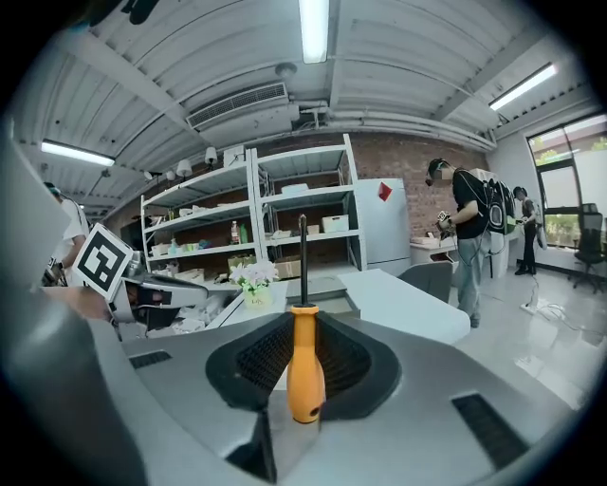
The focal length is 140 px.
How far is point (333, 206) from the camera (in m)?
1.848
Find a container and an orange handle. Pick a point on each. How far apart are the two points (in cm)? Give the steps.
Container: pixel (332, 223), depth ≈ 129.8 cm
Orange handle: pixel (304, 373), depth ≈ 9.7 cm
Gap across the image ≈ 39.0 cm
Depth gap = 129.8 - 9.7 = 120.1 cm
Total distance = sqrt(gap across the image^2 + depth gap^2) = sqrt(39.0^2 + 120.1^2) = 126.3 cm
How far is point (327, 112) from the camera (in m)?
1.417
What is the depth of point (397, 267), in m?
1.330
